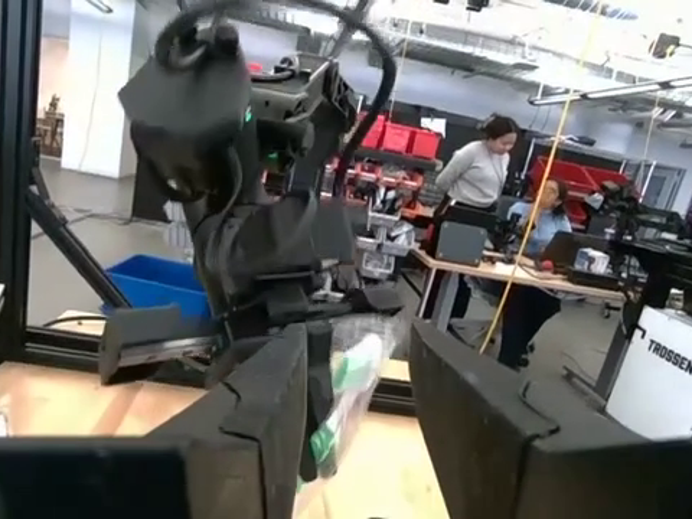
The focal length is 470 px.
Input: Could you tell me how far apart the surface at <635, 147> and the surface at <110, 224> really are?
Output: roughly 524.4 centimeters
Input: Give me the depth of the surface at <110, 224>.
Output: roughly 414.4 centimeters
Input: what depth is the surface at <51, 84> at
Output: roughly 457.3 centimeters
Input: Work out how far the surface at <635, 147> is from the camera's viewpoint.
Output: roughly 495.2 centimeters
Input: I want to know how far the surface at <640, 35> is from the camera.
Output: roughly 430.5 centimeters
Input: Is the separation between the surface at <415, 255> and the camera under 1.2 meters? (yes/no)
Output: no
